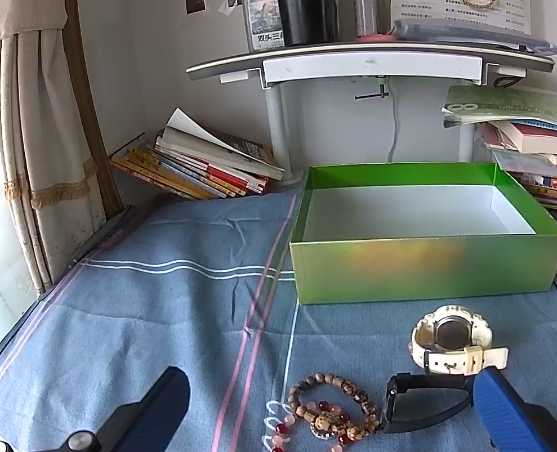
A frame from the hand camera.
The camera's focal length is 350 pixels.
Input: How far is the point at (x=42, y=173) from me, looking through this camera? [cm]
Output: 43 centimetres
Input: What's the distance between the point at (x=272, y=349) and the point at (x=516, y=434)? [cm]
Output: 25 centimetres
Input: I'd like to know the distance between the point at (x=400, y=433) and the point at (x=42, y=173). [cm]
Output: 55 centimetres
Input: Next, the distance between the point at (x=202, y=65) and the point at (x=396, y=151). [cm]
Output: 43 centimetres
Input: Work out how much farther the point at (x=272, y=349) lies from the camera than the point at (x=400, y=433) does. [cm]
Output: 9 centimetres
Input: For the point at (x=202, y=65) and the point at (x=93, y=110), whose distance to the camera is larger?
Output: The point at (x=93, y=110)
